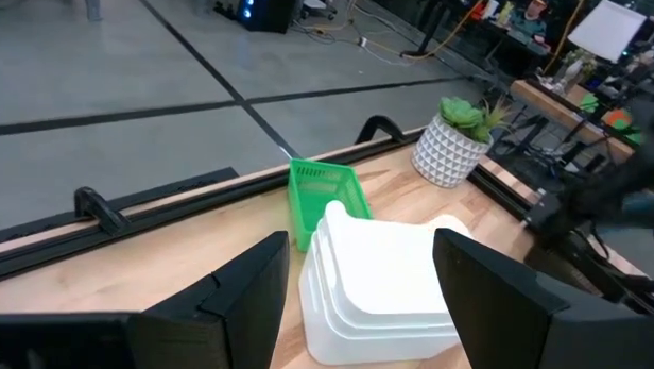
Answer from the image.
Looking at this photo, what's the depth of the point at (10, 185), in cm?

Roughly 126.0 centimeters from the viewpoint.

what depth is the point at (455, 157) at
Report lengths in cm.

The camera is 69.9 centimeters from the point at (455, 157).

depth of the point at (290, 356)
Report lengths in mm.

Roughly 368 millimeters from the viewpoint.

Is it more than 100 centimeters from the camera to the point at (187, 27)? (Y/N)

Y

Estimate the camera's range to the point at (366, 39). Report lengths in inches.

Around 162.5 inches.

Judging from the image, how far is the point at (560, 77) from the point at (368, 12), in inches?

Estimated: 140.9 inches.

